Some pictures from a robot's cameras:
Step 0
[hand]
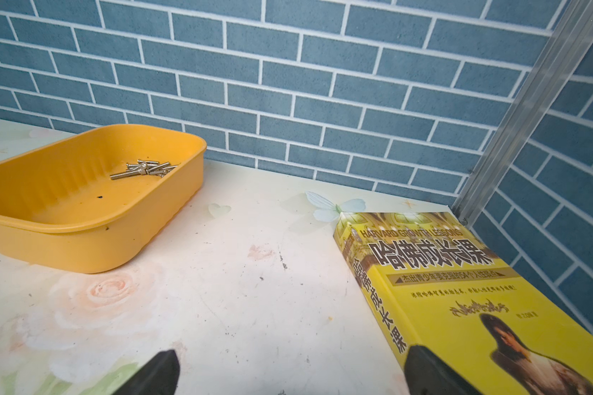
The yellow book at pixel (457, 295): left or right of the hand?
Right
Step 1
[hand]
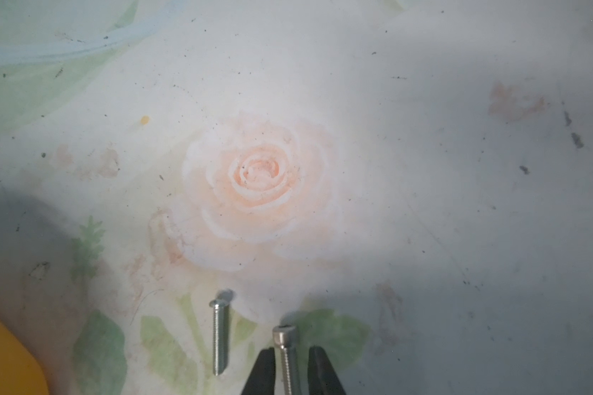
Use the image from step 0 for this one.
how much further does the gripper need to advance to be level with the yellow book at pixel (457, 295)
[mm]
Around 112 millimetres
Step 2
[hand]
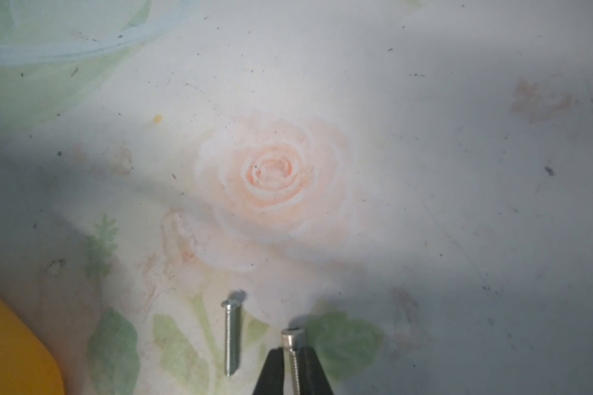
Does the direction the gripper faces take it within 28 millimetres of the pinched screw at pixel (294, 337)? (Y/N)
Y
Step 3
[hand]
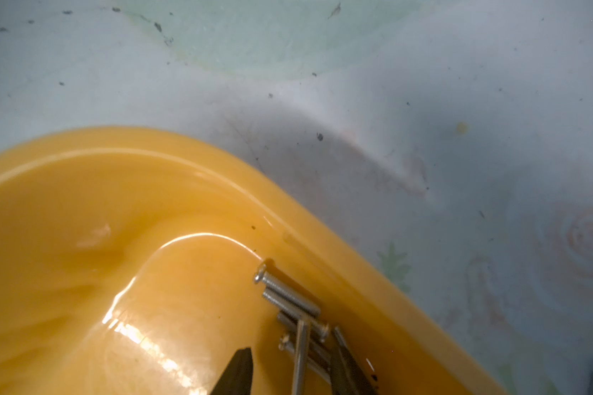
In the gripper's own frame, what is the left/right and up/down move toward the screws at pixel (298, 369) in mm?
5 millimetres right and 10 millimetres down
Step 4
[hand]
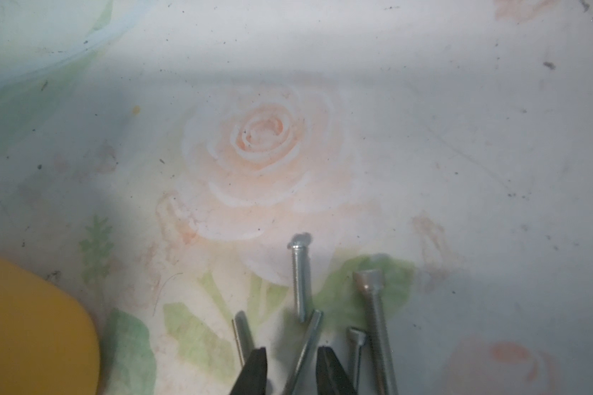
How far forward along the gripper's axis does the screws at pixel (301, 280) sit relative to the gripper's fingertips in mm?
Around 27 millimetres
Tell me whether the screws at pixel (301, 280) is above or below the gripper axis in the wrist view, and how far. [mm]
15 millimetres up
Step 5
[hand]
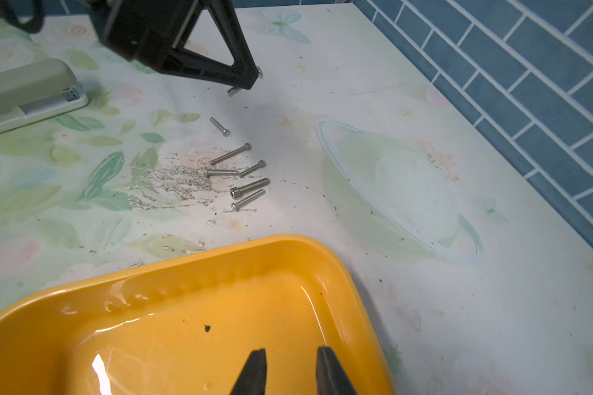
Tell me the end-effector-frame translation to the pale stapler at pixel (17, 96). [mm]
282 millimetres left, 86 millimetres up and 214 millimetres forward
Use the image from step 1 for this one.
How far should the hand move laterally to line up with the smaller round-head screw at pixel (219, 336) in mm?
35 millimetres left
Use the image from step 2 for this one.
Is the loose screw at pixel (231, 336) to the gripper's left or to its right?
Left
